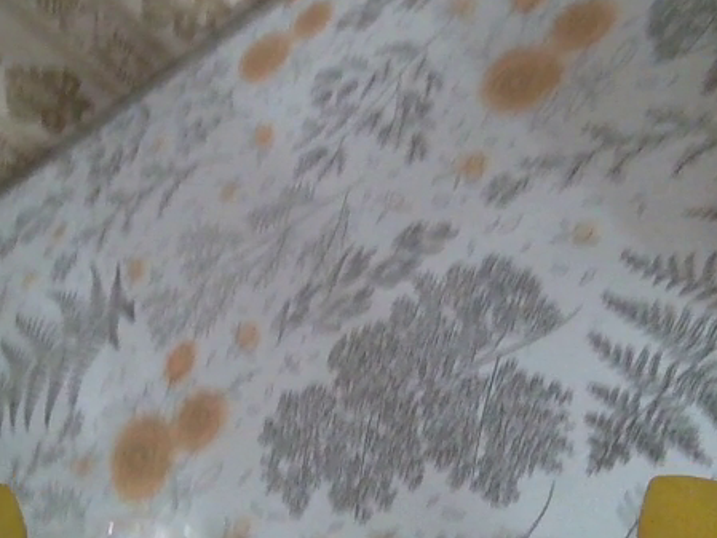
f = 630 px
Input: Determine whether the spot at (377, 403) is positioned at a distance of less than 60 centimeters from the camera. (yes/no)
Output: Yes
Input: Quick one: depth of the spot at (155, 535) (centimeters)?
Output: The depth is 30.7 centimeters.
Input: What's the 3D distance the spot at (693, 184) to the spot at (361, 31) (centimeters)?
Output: 21.6 centimeters or so.
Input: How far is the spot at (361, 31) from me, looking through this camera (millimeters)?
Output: I'd say 388 millimeters.
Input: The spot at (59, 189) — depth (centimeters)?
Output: Maybe 46.6 centimeters.
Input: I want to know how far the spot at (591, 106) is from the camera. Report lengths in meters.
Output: Approximately 0.299 meters.
